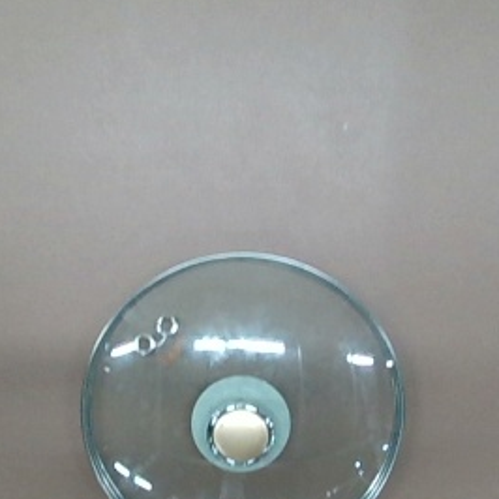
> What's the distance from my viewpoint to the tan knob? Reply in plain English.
Measured from the camera, the tan knob is 494 millimetres away.
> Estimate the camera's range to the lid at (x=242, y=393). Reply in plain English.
The camera sees the lid at (x=242, y=393) at a depth of 512 millimetres.
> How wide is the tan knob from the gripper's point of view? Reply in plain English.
Edge to edge, the tan knob spans 38 millimetres.
